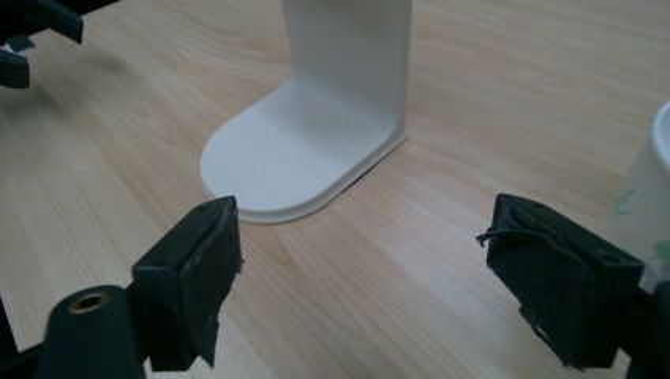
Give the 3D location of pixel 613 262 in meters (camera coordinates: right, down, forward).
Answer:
(0.051, 0.013, 0.062)

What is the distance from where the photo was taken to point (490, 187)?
19.9cm

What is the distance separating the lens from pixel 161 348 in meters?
0.066

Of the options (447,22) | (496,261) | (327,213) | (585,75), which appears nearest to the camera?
(496,261)

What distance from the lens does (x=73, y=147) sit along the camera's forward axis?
10.26 inches

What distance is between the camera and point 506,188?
197 mm

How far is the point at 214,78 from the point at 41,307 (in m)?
0.209

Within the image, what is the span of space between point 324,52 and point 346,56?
20mm

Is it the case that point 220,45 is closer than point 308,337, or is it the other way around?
point 308,337

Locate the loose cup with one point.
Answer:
[648, 196]

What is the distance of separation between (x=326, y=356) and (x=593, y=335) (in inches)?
4.35

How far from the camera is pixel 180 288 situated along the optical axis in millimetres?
63

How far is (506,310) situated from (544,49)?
0.231m

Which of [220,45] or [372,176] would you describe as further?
[220,45]

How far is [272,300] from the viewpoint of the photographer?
0.554ft

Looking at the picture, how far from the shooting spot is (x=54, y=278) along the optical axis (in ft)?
0.620

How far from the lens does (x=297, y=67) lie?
0.252 m

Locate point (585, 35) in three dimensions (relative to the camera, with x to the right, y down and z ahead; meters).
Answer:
(0.212, -0.131, 0.286)
